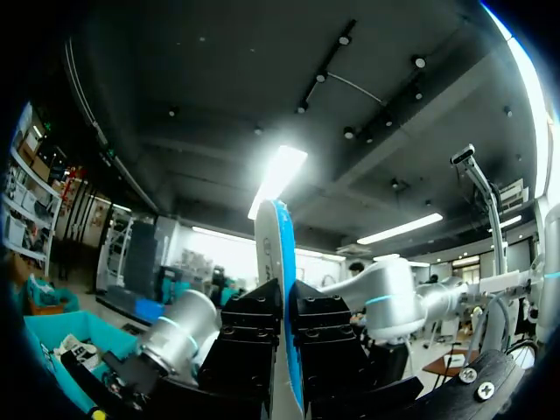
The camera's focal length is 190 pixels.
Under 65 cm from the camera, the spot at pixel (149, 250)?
nope

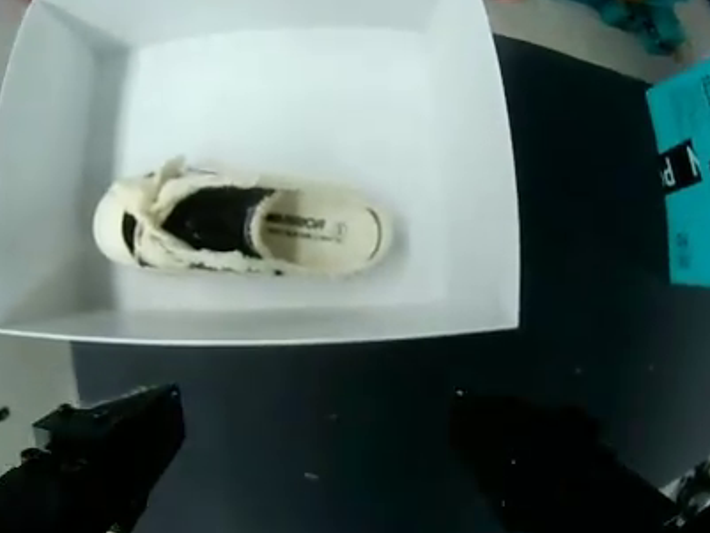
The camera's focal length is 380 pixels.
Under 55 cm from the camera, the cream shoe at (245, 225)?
yep

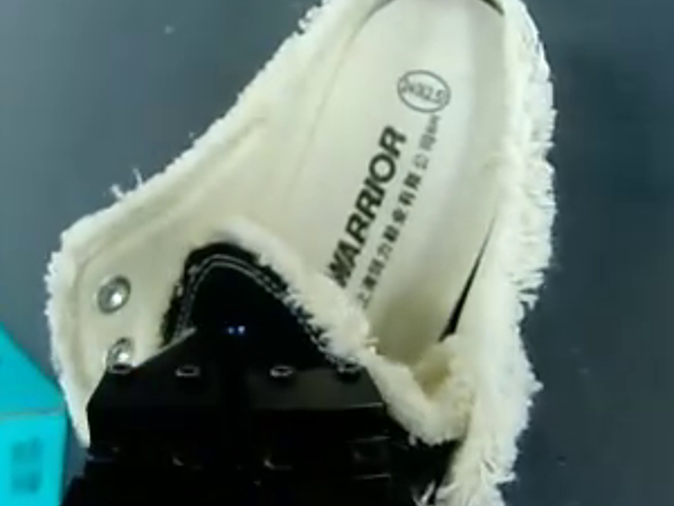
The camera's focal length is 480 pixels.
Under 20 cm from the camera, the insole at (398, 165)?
yep

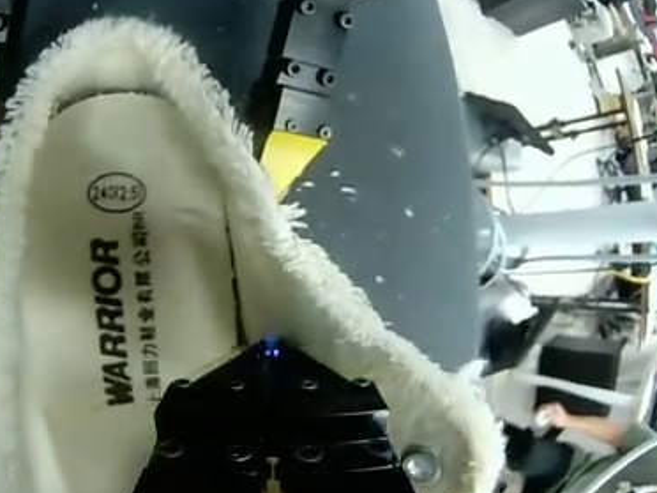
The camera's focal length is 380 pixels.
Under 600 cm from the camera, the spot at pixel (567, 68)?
yep

